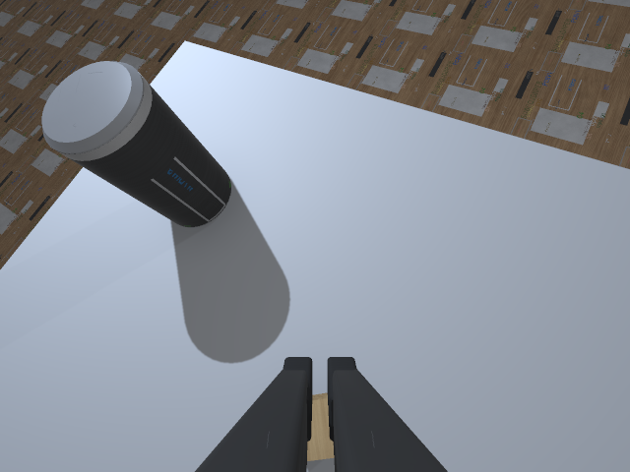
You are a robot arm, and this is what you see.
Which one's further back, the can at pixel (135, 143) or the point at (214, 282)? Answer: The point at (214, 282) is more distant.
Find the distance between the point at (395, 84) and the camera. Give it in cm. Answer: About 126.0 cm from the camera.
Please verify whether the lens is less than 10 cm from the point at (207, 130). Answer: No
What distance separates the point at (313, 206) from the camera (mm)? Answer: Around 261 mm.
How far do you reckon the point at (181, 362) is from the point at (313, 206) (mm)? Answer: About 162 mm.
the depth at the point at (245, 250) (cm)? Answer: Around 26.0 cm.
